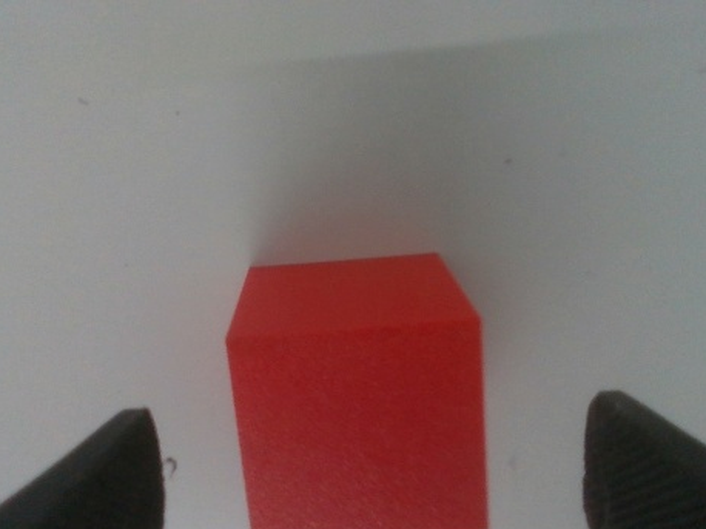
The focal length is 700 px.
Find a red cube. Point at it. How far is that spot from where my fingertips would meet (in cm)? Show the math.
Where the fingertips would meet: at (384, 448), depth: about 11.9 cm
Red cube: at (356, 330), depth: about 12.4 cm
Ahead = object depth - fingertip depth = 12.4 - 11.9 = 0.5 cm
Right of the fingertips: about -0.5 cm
Down from the fingertips: about -2.0 cm
Total distance = sqrt(ahead^2 + right^2 + down^2) = sqrt(0.5^2 + (-0.5)^2 + (-2.0)^2) = 2.1 cm
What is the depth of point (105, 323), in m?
0.18
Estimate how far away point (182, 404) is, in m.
0.18
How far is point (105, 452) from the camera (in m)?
0.10
